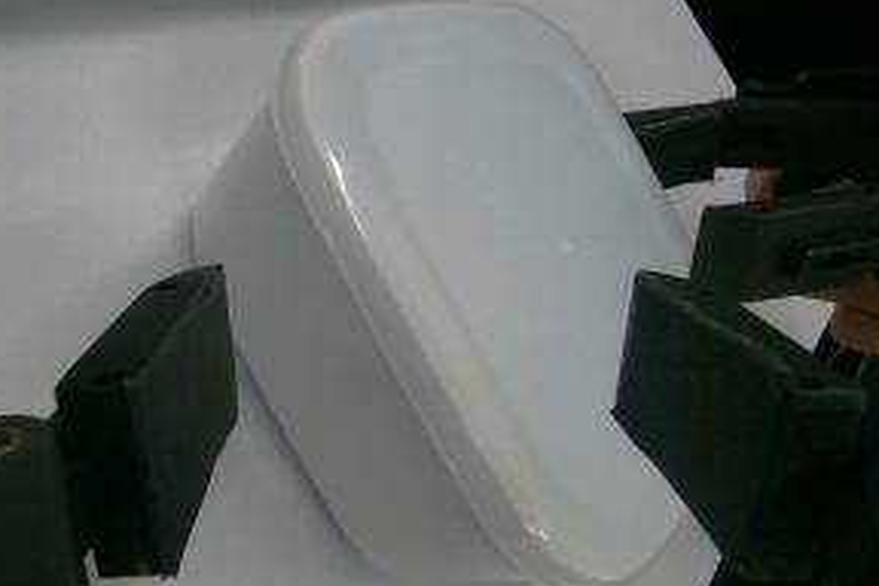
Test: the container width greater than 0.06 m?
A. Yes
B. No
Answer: A. Yes
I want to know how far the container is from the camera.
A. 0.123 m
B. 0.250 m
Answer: A. 0.123 m
